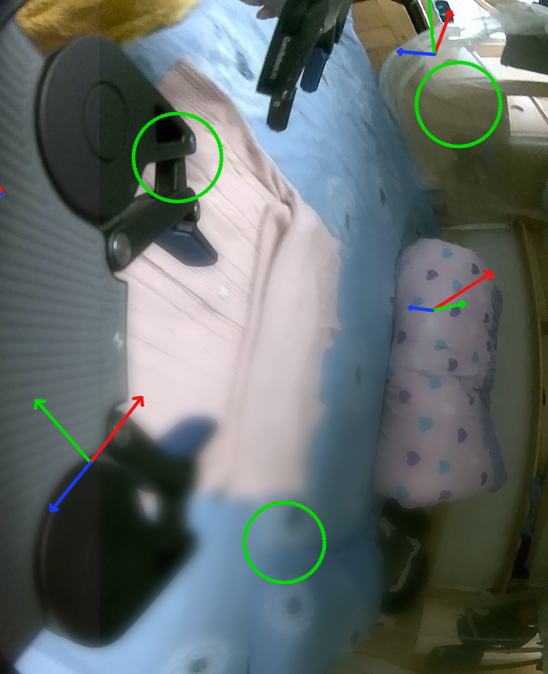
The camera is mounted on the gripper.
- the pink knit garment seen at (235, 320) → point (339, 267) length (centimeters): 29.5
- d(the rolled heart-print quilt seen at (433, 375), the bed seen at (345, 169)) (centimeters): 60.7
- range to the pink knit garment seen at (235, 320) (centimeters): 34.5
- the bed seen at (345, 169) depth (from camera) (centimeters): 64.7
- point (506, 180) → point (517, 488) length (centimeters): 141.7
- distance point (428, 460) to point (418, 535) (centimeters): 52.3
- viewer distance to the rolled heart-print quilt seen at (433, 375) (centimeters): 83.0
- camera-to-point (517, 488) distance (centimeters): 96.9
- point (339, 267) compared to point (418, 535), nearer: point (339, 267)
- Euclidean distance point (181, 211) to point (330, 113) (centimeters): 72.4
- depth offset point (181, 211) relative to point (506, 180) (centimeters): -100.1
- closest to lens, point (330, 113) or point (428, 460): point (330, 113)
